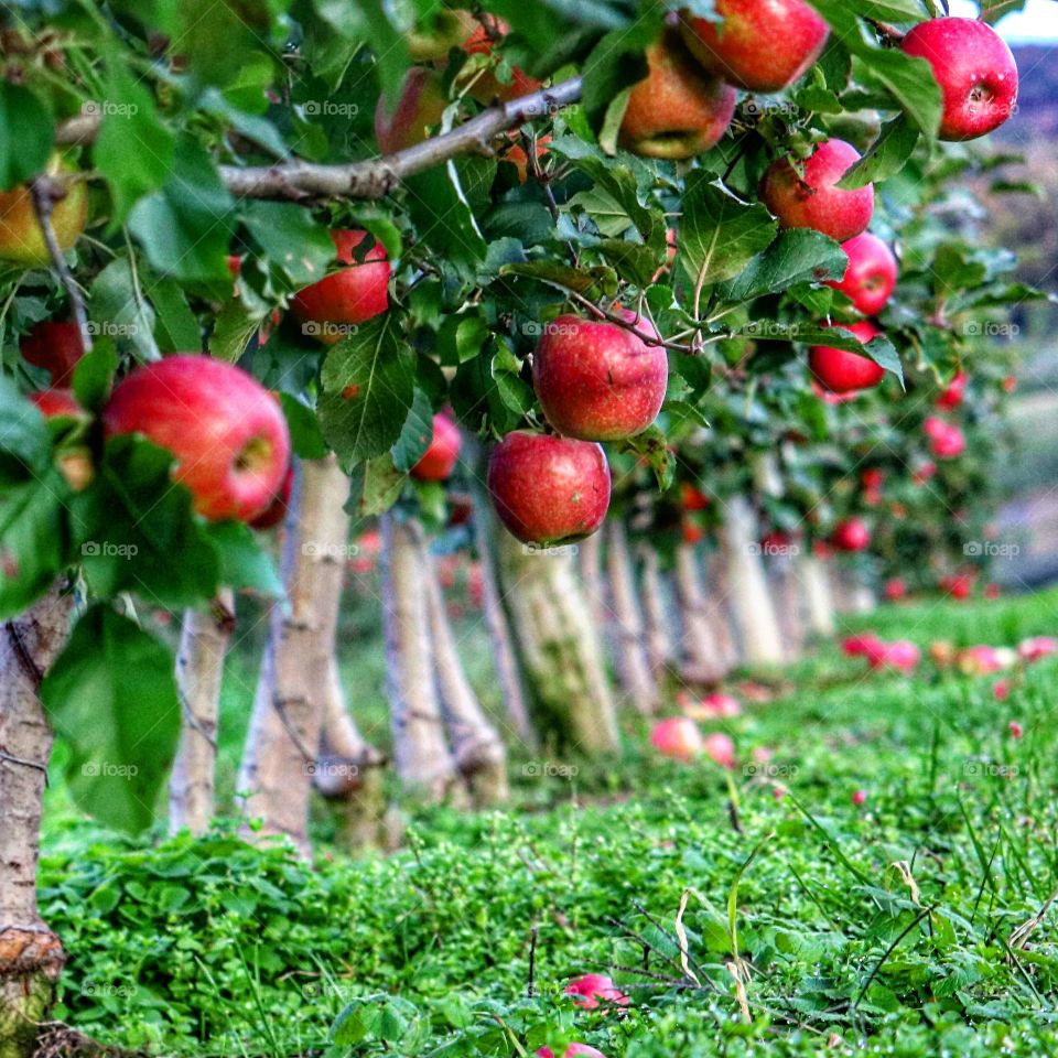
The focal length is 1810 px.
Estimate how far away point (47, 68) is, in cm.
83.9
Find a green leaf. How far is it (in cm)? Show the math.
Pixel: (114, 715)
Edges: (103, 603), (127, 830)
Size in the image = sqrt((127 - 103)^2 + (830 - 603)^2) = 228 px
Physical size ≈ 10.1 cm
Distance from the camera = focal length * physical size / size in the image = 1810 * 10.1 / 228 = 80.2 cm
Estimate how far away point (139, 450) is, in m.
0.771
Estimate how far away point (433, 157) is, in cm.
92.1
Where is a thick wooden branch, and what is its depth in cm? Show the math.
Pixel: (369, 170)
Edges: (61, 143), (576, 99)
Size in the image = sqrt((576 - 61)^2 + (143 - 99)^2) = 517 px
Physical size ≈ 26.0 cm
Distance from the camera = focal length * physical size / size in the image = 1810 * 26.0 / 517 = 91.0 cm
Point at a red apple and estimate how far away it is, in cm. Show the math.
Pixel: (208, 430)
Edges: (133, 370), (279, 487)
Size in the image = sqrt((279 - 133)^2 + (487 - 370)^2) = 187 px
Physical size ≈ 8.2 cm
Distance from the camera = focal length * physical size / size in the image = 1810 * 8.2 / 187 = 79.4 cm
